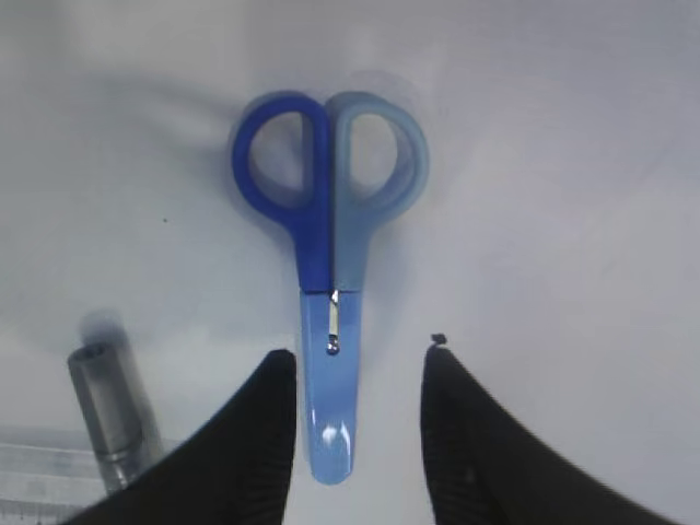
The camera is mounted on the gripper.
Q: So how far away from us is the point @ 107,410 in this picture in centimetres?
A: about 15.5 centimetres
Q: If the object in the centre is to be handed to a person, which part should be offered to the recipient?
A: The handle end
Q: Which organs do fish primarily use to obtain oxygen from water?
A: Their gills
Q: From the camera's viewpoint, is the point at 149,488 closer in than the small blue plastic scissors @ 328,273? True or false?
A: true
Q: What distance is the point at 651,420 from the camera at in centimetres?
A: about 19.0 centimetres
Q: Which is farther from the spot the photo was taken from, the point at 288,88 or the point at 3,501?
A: the point at 3,501
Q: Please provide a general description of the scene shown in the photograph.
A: A pair of closed blue scissors, with its blades covered by a light blue sheath, lies on a pale surface. A grey cylindrical object and a transparent item with fine markings are partly visible at the lower left. Two dark gripper fingers extend into view from the bottom edge.
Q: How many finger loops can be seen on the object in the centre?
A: There are two finger loops.
